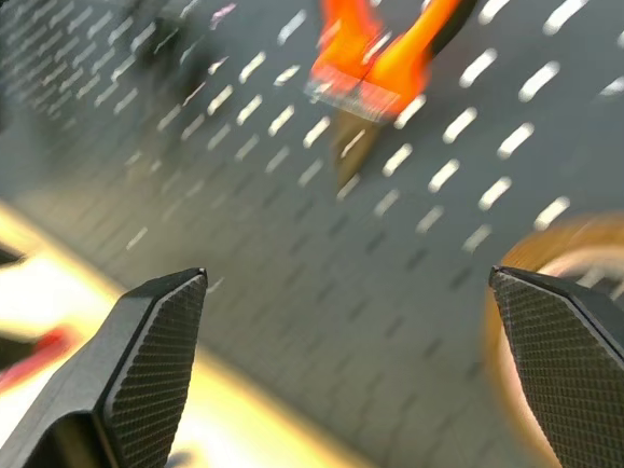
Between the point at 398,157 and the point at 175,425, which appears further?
the point at 398,157

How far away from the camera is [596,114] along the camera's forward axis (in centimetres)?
15.1

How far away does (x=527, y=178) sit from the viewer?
168 millimetres

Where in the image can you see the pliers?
[402, 64]

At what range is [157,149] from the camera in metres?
0.294

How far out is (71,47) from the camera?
1.021 ft

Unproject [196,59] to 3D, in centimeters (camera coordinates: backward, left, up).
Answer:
(-24.2, 6.6, 10.0)

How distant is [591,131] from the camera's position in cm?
15.3

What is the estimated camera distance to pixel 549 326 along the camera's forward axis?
0.083 meters

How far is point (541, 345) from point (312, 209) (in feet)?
0.530

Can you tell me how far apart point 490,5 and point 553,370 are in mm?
135

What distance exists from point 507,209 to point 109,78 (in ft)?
0.899

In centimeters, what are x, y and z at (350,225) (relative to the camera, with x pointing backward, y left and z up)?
(-22.5, -2.0, 0.4)

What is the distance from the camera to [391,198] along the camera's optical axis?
205 millimetres

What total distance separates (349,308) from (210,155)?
127mm

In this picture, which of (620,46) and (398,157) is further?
(398,157)

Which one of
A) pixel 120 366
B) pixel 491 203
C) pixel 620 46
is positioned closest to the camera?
pixel 120 366

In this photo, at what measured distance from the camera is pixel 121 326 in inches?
2.78
